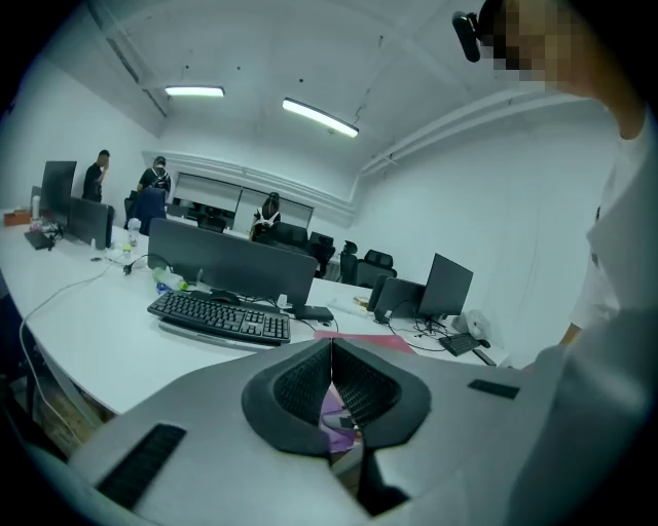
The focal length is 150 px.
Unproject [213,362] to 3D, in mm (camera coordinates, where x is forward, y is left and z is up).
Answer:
(284, 281, -240)

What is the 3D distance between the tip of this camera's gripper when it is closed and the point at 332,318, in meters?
0.623

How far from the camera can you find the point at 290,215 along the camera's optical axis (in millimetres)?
3590

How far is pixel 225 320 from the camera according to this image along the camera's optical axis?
15.59 inches

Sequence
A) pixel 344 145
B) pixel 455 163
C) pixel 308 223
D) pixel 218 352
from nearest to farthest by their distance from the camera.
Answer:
pixel 218 352
pixel 455 163
pixel 344 145
pixel 308 223

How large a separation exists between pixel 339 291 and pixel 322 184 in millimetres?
2833

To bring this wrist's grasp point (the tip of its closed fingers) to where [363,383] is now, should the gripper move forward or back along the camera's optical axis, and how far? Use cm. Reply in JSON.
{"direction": "back", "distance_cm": 3.7}

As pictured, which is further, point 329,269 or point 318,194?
point 329,269

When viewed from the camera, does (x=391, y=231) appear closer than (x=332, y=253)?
Yes

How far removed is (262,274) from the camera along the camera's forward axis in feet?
2.106

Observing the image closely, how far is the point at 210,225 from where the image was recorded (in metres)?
2.168

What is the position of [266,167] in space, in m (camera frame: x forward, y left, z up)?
(2.876, 1.344, 2.016)

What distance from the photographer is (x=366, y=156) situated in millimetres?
3033

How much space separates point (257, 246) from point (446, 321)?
1.526 metres

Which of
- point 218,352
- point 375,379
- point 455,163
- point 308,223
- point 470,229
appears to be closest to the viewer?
point 375,379

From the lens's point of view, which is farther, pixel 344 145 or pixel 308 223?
pixel 308 223

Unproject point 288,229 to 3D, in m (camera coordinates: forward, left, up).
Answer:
(1.341, 0.371, 0.295)

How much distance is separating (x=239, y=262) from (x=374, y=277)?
1574 mm

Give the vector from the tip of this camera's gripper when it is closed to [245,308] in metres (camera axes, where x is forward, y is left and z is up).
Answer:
(0.376, 0.300, -0.105)

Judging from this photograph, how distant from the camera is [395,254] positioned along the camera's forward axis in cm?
225.5

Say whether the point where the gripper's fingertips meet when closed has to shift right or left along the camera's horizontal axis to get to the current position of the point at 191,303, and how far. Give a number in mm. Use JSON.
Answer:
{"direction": "left", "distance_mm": 448}

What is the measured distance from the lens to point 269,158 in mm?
2847

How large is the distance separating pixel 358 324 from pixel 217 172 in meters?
3.974

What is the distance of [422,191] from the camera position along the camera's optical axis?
195.6cm

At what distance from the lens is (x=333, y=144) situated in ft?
9.511

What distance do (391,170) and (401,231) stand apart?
4.974 feet

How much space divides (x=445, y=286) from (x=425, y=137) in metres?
2.137
